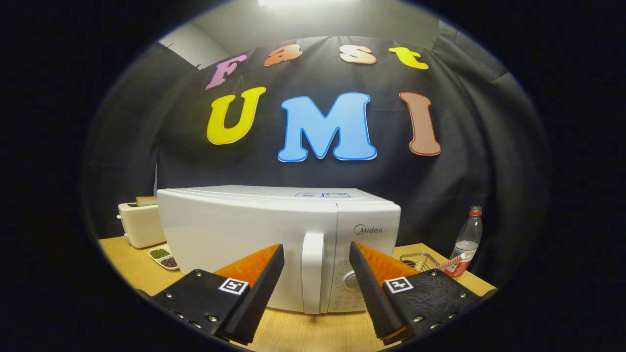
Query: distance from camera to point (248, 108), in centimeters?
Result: ~56.4 centimeters.
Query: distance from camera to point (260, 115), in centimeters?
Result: ~55.3 centimeters.
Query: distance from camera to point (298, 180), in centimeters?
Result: ~52.2 centimeters.
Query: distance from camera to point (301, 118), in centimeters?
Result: ~52.4 centimeters.
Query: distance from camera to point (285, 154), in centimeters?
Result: ~52.9 centimeters.
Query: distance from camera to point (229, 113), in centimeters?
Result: ~57.6 centimeters.
